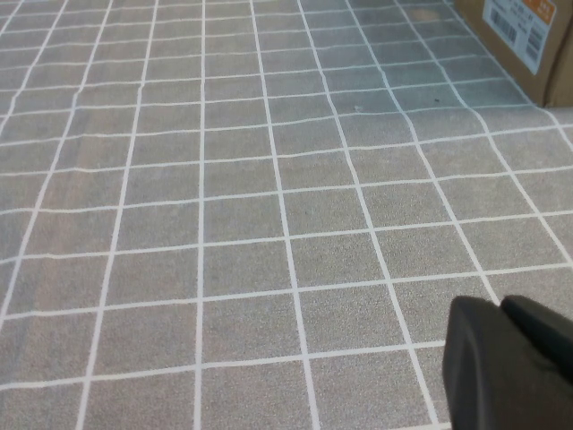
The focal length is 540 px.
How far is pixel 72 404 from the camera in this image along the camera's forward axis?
234 mm

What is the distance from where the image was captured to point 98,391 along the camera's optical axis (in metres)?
0.238

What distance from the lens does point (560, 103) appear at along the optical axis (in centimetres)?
39.1

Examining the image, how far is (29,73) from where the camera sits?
0.453 meters

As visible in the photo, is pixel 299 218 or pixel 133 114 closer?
pixel 299 218

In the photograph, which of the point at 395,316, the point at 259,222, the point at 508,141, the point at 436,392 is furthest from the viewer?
the point at 508,141

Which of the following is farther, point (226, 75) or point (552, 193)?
point (226, 75)

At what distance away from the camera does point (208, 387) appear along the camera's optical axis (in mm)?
238

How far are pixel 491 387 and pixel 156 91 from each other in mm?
395

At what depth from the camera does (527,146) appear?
0.360 meters

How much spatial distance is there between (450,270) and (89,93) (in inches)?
12.00

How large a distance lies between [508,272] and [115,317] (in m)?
0.199

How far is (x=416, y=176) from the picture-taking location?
34.1cm

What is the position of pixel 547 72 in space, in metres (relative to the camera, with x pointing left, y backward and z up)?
(-0.182, -0.379, 0.107)

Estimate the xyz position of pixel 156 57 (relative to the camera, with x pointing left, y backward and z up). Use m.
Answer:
(0.109, -0.468, 0.145)

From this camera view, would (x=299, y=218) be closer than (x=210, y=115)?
Yes

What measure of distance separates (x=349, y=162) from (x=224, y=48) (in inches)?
7.61

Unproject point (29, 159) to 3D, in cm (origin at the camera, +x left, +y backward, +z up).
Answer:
(16.9, -36.5, 4.5)

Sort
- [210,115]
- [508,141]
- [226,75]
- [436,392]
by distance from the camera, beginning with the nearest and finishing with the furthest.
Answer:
1. [436,392]
2. [508,141]
3. [210,115]
4. [226,75]

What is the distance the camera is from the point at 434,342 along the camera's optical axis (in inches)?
9.91

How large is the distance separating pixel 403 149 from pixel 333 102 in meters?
0.074

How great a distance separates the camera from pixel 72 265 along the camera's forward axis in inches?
11.53

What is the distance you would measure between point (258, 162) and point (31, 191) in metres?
0.142
